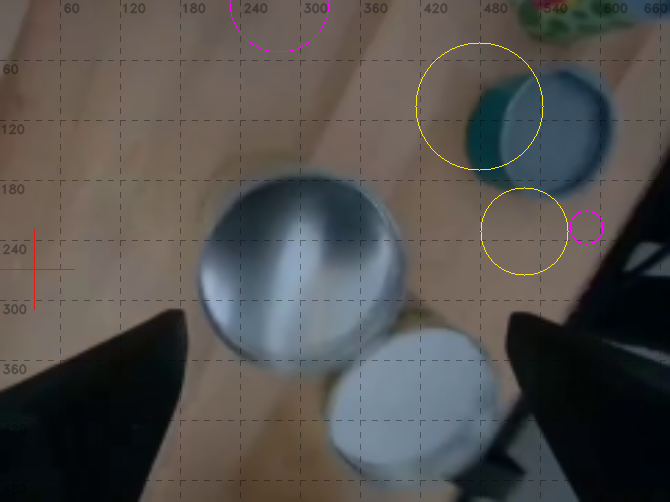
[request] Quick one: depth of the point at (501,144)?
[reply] 8.7 inches
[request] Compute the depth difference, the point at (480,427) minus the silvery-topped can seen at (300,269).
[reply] 1.1 inches
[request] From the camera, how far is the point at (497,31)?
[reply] 9.4 inches
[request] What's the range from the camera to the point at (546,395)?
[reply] 3.7 inches
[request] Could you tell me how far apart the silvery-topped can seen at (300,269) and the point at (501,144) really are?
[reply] 5.2 inches
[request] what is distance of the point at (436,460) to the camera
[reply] 6.8 inches
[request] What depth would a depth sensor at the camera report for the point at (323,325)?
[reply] 6.0 inches
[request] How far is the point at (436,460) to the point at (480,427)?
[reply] 0.8 inches
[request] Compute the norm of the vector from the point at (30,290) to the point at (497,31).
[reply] 10.5 inches
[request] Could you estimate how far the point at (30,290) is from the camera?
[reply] 8.2 inches
